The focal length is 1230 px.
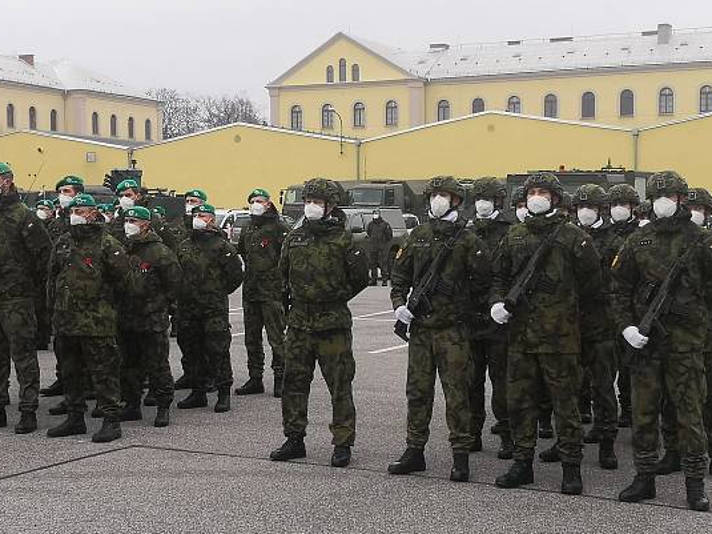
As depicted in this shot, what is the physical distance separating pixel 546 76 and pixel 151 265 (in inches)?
2831

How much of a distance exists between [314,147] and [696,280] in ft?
167

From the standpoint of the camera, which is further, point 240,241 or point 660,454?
point 240,241

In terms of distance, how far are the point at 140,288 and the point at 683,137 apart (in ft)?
150

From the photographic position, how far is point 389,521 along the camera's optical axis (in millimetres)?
6971

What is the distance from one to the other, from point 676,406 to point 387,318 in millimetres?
12784

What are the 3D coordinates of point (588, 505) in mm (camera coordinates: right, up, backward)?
(1409, -1441, -7397)

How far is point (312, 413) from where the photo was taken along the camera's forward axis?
1076 centimetres

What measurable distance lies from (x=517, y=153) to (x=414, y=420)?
1862 inches

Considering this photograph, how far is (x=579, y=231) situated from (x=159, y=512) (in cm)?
318

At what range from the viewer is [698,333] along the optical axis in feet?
24.7

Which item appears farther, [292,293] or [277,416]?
[277,416]

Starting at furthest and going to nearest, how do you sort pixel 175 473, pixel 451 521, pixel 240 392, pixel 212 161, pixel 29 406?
pixel 212 161, pixel 240 392, pixel 29 406, pixel 175 473, pixel 451 521

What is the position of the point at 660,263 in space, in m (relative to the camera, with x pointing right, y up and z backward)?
(1.89, 0.02, -7.62)

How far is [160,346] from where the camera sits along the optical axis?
1052 cm

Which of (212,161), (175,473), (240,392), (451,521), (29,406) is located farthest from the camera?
(212,161)

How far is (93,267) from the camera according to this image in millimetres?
9651

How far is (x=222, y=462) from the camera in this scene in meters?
8.63

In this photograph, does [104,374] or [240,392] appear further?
[240,392]

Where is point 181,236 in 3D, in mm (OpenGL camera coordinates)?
(-1751, 306, -12410)

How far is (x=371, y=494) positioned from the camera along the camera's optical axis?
7638 mm

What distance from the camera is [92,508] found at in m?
7.26

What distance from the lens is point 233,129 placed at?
59.9 m
